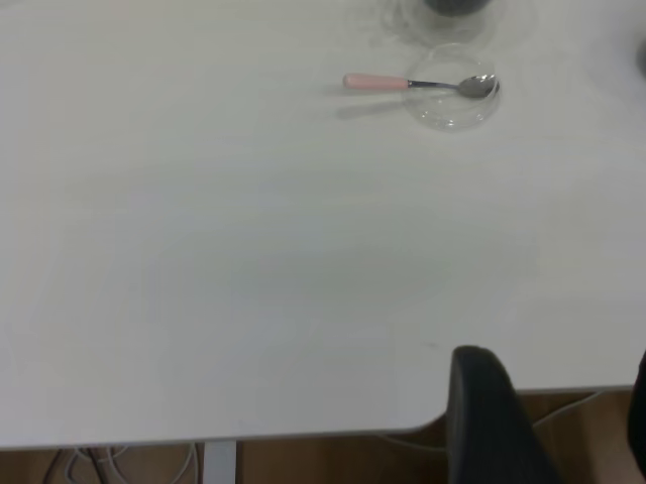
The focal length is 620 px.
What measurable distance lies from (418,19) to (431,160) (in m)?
0.161

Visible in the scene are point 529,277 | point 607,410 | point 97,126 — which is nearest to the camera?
point 529,277

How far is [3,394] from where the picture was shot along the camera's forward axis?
460mm

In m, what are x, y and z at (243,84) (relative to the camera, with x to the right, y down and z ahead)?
(-0.080, -0.154, 0.577)

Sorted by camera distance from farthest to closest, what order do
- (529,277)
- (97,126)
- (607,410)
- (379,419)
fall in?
1. (607,410)
2. (97,126)
3. (529,277)
4. (379,419)

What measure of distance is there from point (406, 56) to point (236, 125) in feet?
0.571

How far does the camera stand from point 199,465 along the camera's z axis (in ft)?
3.900

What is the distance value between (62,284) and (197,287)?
10.7 centimetres

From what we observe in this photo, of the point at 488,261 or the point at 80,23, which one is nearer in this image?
the point at 488,261

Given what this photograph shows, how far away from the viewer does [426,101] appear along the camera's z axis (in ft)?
1.856

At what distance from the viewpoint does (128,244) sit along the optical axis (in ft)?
1.674

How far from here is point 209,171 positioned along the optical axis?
538 mm

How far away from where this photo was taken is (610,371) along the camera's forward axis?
0.462 metres

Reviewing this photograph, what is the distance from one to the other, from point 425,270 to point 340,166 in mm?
120

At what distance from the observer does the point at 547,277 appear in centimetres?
49.4

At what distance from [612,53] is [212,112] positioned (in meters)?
0.377

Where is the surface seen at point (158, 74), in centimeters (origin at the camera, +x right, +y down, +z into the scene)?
(-16.0, -16.4, 58.3)

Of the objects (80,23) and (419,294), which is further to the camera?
(80,23)

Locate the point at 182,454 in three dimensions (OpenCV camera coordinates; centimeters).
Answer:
(-28.4, 39.5, 119.6)

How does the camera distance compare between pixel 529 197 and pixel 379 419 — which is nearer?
pixel 379 419

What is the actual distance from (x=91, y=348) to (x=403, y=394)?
23.8 centimetres

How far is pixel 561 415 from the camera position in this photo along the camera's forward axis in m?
1.243

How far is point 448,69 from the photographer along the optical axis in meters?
0.580
